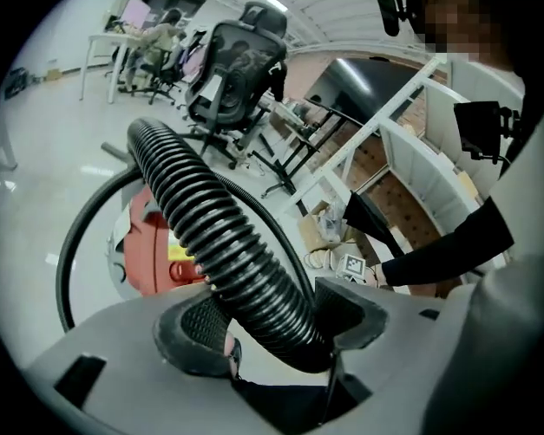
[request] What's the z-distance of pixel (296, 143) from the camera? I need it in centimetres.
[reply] 177.4 centimetres.
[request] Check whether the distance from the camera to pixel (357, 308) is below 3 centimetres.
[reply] No.
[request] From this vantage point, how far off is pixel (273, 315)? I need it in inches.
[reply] 2.8 inches.
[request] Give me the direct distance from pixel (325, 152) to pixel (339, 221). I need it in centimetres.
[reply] 106.9 centimetres.
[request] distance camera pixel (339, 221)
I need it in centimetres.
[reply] 78.4 centimetres.
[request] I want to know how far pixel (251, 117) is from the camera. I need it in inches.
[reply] 37.0 inches.
